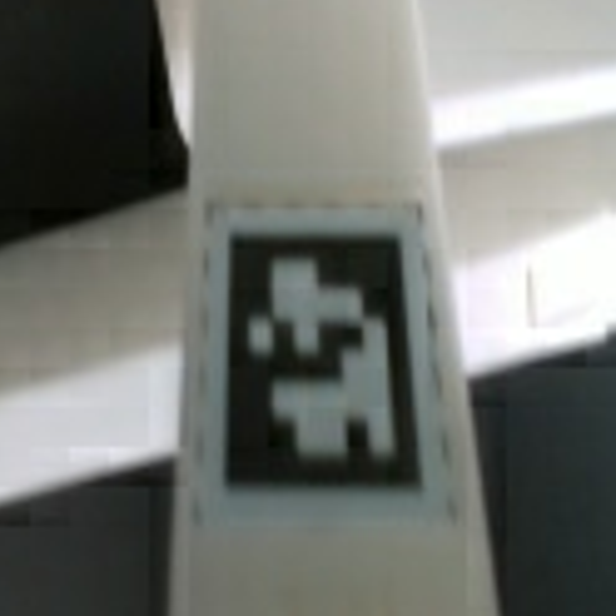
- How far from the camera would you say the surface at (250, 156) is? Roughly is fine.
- 4 inches
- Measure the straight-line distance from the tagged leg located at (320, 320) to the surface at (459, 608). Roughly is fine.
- 1 inch
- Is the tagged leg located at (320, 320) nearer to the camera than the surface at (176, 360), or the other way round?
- the tagged leg located at (320, 320)
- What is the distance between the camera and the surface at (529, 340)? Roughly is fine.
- 7 inches
